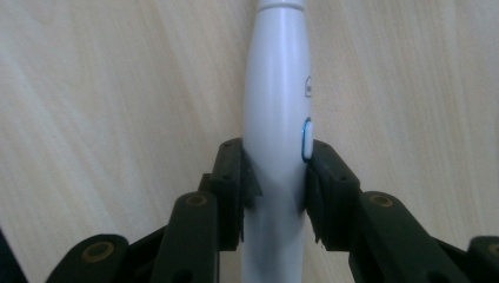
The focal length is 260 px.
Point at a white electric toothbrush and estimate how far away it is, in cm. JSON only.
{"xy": [278, 140], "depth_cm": 8.5}
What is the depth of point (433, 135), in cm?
13.0
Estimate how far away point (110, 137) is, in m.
0.123
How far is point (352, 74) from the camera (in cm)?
12.3
